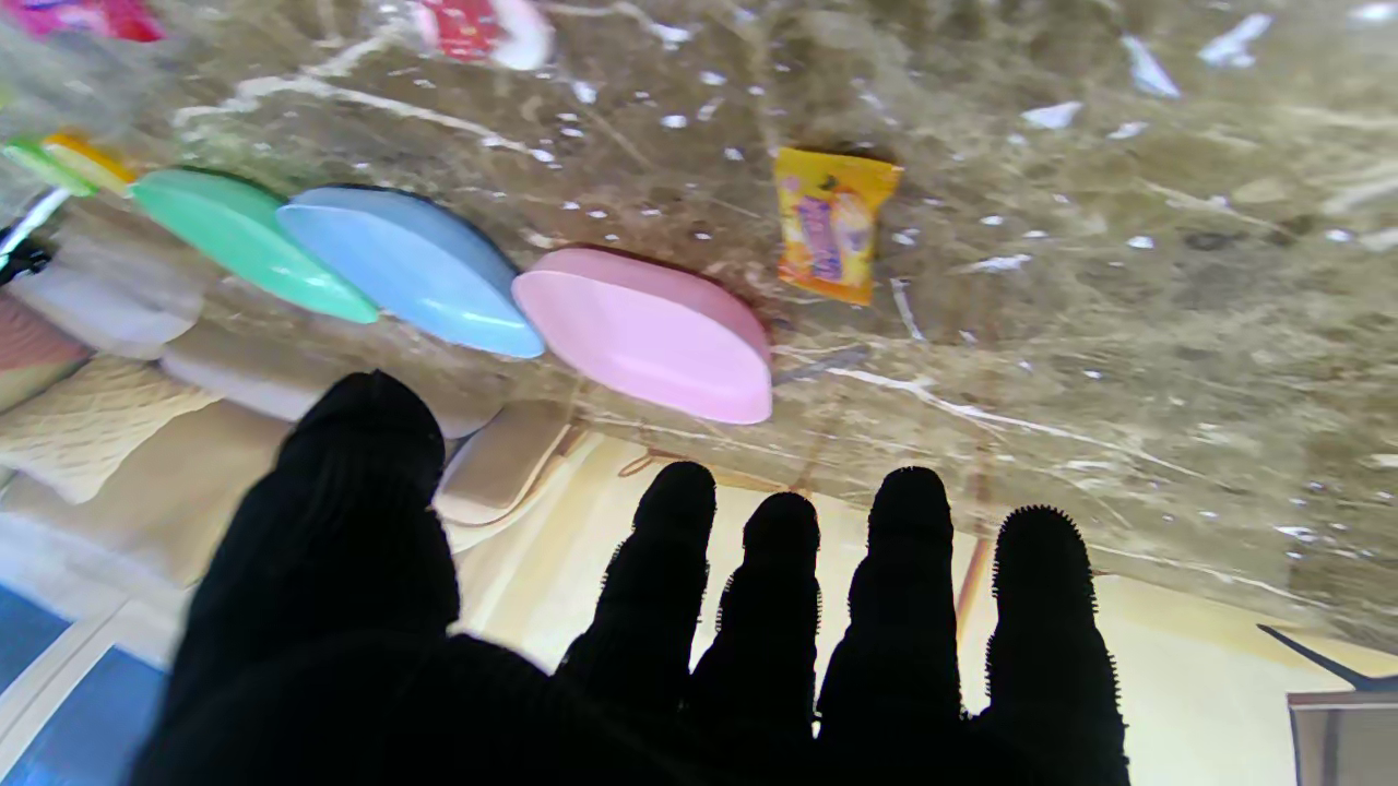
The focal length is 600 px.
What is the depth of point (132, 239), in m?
0.505
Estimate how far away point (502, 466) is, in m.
0.615
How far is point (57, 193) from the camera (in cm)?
46.4
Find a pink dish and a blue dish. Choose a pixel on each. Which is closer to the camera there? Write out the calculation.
Pink dish: pixel (658, 356), depth ≈ 33.8 cm
Blue dish: pixel (419, 260), depth ≈ 30.3 cm
Comparison: 30.3 < 33.8
Answer: blue dish
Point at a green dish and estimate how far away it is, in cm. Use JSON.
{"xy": [205, 205], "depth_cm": 32.1}
